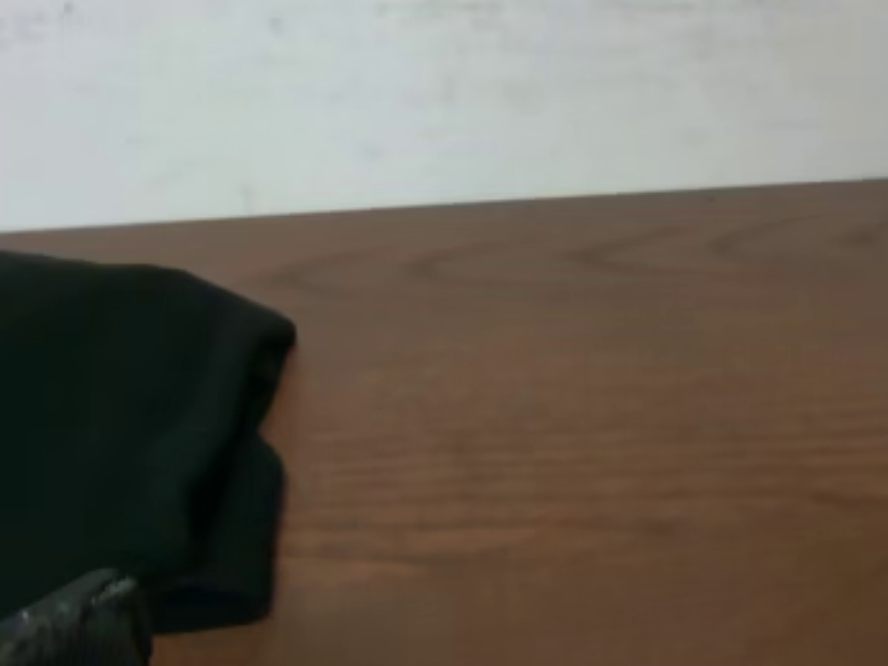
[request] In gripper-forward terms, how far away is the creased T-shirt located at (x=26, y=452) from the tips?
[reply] 198 mm.
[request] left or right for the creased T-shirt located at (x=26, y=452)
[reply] Left.
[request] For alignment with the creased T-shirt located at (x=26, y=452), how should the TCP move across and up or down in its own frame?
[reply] Left 203 mm; down 120 mm.
